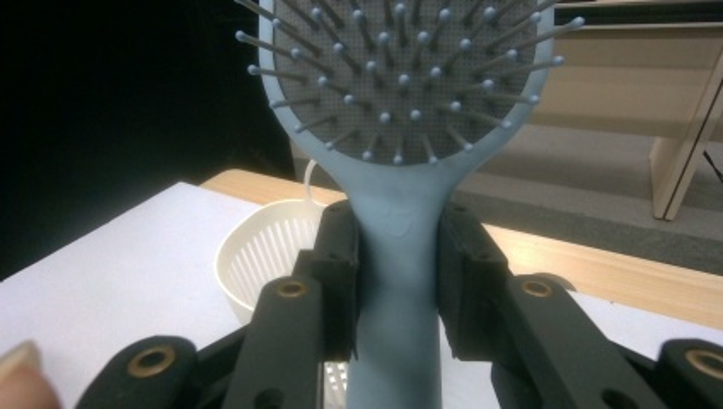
If I'm looking through this camera, how far away is the handle located at <396, 282>? [inches]
3.6 in

Which of point <642, 343> and point <548, 225> is the camera farther from?
point <548, 225>

Looking at this photo, what's the depth of point <520, 345>? [inches]
2.4 in

